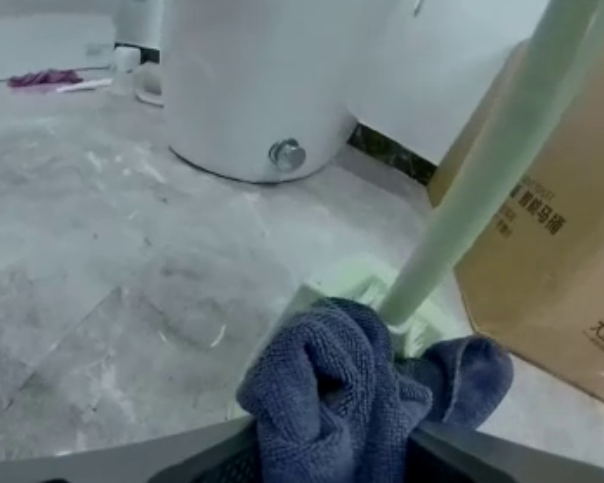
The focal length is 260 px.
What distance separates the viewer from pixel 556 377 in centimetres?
29.8

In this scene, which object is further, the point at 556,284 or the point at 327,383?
the point at 556,284

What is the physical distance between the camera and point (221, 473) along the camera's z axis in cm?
5.7

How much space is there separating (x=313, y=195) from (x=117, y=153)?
13.65 inches

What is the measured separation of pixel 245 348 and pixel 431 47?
3.494ft

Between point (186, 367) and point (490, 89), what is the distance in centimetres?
111.5

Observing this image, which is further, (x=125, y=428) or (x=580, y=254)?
(x=580, y=254)

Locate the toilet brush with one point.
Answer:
[533, 99]

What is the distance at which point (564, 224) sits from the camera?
9.66 inches

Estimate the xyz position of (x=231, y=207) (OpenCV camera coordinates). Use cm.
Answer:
(-9.9, -4.9, 37.4)

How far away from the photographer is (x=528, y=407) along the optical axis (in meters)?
0.233

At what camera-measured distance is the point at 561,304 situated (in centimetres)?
24.3

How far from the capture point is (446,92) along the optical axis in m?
0.815

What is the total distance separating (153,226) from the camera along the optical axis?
11.54 inches

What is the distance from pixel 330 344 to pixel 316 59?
38.4 centimetres

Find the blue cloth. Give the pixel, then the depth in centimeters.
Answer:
(328, 403), 7.8 centimeters

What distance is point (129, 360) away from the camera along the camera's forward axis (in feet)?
0.559

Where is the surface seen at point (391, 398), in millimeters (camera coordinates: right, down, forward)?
(31, 55, 79)

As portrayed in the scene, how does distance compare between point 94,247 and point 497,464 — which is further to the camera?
point 94,247
